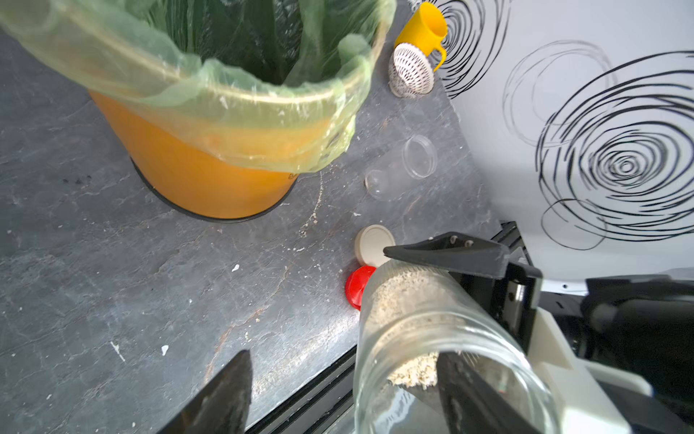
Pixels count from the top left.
With the gripper as reference, the cream lid at [372, 244] sits to the right.
Only counting the approach direction, the cream lid at [372, 244] is forward of the fingertip plane by 310 mm.
